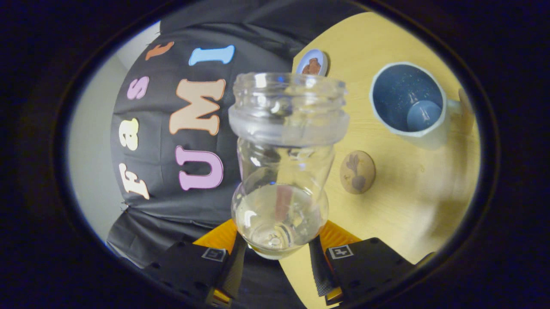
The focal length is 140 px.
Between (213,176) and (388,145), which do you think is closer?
(388,145)

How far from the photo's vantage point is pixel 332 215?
0.252 m

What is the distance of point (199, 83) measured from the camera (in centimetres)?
53.2

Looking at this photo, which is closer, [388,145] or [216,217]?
[388,145]

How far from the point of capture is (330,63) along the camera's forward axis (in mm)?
273

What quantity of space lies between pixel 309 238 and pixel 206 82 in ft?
2.596

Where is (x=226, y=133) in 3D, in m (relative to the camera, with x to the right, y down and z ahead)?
(-0.257, -0.151, 0.647)

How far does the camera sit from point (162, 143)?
57.1 cm

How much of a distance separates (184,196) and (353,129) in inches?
35.21

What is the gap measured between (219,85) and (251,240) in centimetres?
74.0

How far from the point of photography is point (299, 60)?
459 millimetres

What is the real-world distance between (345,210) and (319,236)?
16.1cm

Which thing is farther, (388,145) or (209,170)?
(209,170)

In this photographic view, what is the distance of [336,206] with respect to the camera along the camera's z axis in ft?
0.811

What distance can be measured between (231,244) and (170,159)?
0.774 m

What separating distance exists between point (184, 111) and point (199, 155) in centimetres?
27.7

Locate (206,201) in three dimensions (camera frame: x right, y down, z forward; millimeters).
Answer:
(-431, 286, 723)

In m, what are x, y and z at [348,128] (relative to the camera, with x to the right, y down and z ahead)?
(0.132, -0.069, 0.238)

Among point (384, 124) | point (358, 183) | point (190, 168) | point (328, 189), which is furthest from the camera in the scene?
point (190, 168)

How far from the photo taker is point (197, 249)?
0.198ft

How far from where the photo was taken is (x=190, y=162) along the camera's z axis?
0.643m

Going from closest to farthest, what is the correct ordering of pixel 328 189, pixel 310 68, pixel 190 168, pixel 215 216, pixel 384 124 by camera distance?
pixel 384 124
pixel 328 189
pixel 310 68
pixel 190 168
pixel 215 216

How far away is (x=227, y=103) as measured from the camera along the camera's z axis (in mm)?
604
